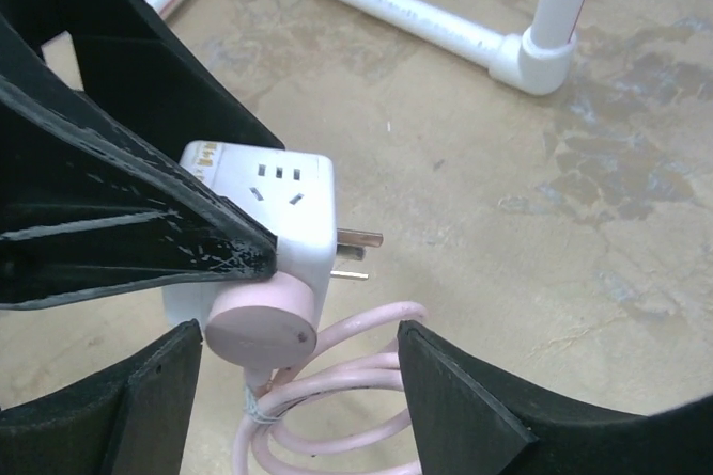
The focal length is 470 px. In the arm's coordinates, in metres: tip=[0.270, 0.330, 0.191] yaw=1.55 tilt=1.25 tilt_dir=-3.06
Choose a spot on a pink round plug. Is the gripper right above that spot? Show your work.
Pink round plug: at (261, 332)
Where the gripper would land: (299, 322)
Offset right in the picture ≈ -0.011 m
Offset up in the picture ≈ -0.004 m
Picture right, in the arm's axes = (cos(yaw), sin(yaw)) = (cos(1.55), sin(1.55)) = (0.021, 1.000)
Picture up, in the arm's axes = (-sin(yaw), cos(yaw)) = (-1.000, 0.021)
Move = offset right × picture right + offset up × picture up = -0.011 × (0.021, 1.000) + (-0.004) × (-1.000, 0.021) = (0.004, -0.011) m
Target = tip + move = (0.270, 0.330) + (0.004, -0.011) = (0.274, 0.319) m
Distance to move = √(0.004² + (-0.011)²) = 0.012 m
Lined up (within 0.02 m)? 0.012 < 0.02, so yes
